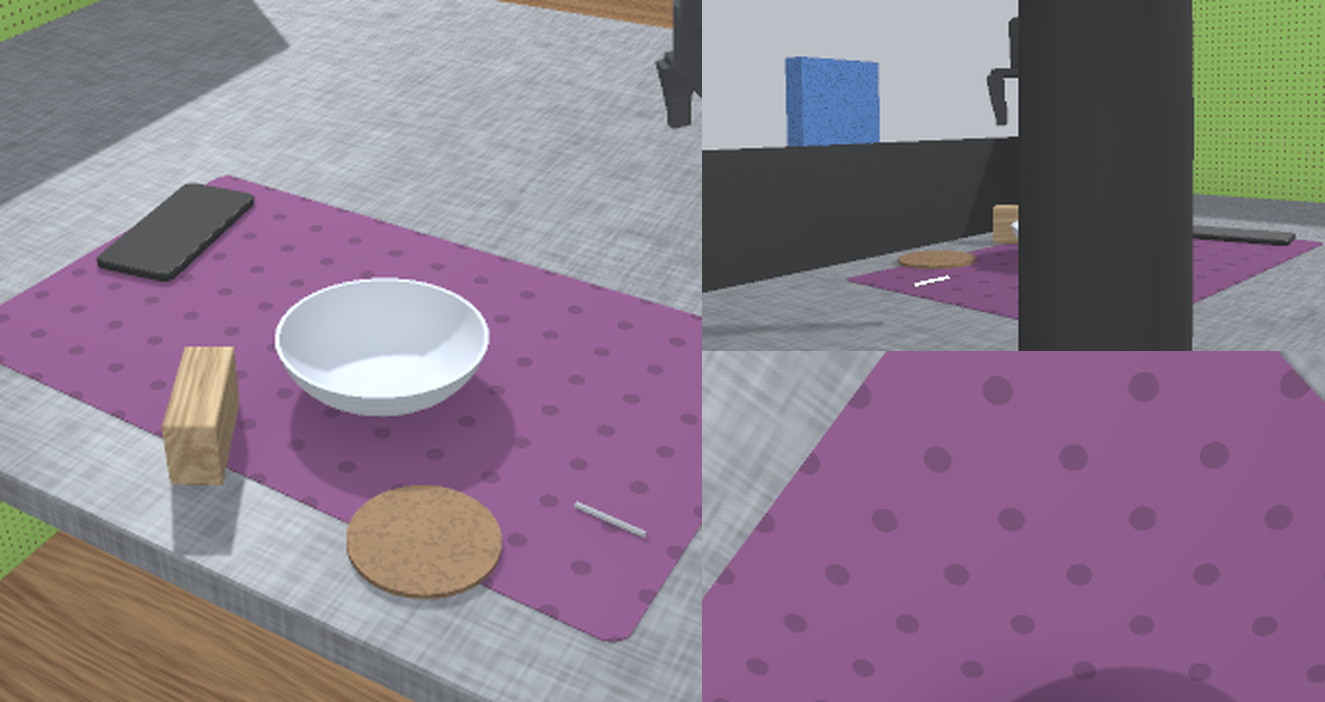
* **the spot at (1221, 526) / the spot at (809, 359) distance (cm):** 18
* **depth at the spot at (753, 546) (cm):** 31
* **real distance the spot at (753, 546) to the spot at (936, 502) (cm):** 9
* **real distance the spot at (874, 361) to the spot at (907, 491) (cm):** 6
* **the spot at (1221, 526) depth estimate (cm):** 27
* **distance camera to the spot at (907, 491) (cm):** 28
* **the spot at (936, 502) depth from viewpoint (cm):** 28
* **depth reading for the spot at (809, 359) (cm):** 26
